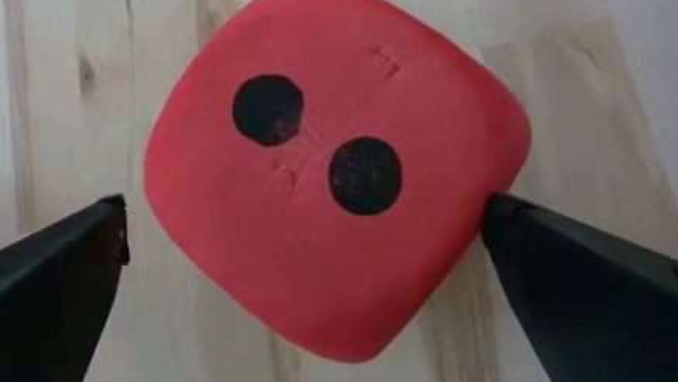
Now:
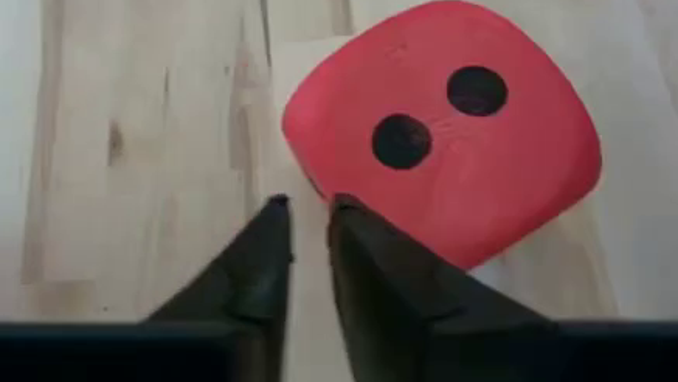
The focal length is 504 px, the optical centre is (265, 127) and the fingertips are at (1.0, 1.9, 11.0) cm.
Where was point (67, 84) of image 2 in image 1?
[31, 24]
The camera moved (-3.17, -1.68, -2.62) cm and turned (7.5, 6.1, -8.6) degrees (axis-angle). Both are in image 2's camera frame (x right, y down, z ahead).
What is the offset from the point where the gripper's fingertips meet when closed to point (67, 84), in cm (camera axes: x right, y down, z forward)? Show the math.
In image 1: (31, 24)
Lens distortion: small
Without the rotation = (31, 24) rotated by (-7.5, -6.1, 8.6) degrees = (-17, 49)
Disparity in x = -17 - 67 = -84 px
Pixels from centre = -17 - 265 = -282 px
Depth = (focal length * move right - pixels from centre * move ahead) / disparity = (504 * (-3.17) - (-282) * (-2.62)) / (-84) = (-1597.68 - 738.84) / (-84) = -2336.52 / (-84) = 27.8 cm
Right of the camera = (x - centre x) * depth / focal length = (67 - 265) * 27.8 / 504 = -10.9 cm
Down from the camera = (y - centre y) * depth / focal length = (84 - 127) * 27.8 / 504 = -2.4 cm
Offset = (right, down, depth) - fingertips = (-10.9, -2.4, 27.8) - (1.0, 1.9, 11.0) = (-11.9, -4.3, 16.8) cm
Between the fingers? no
